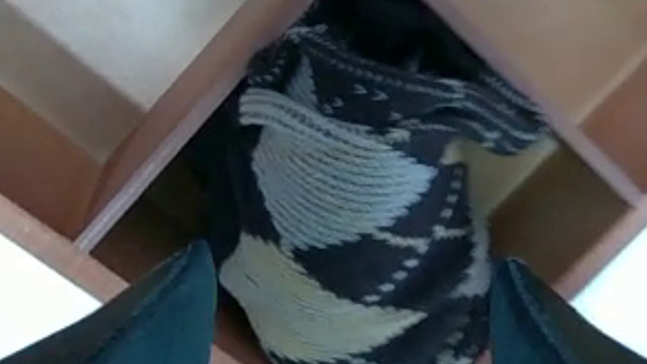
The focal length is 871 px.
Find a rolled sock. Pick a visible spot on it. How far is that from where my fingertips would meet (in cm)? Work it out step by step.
Where the fingertips would meet: pixel (352, 273), depth: about 14.9 cm
Rolled sock: pixel (348, 242), depth: about 16.5 cm
Forward = object depth - fingertip depth = 16.5 - 14.9 = 1.6 cm
Right of the fingertips: about -0.1 cm
Down from the fingertips: about -0.4 cm
Straight-line distance = sqrt(forward^2 + right^2 + down^2) = sqrt(1.6^2 + (-0.1)^2 + (-0.4)^2) = 1.7 cm
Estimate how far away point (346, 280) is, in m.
0.168
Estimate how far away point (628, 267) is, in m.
0.251
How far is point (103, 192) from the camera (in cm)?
18.6
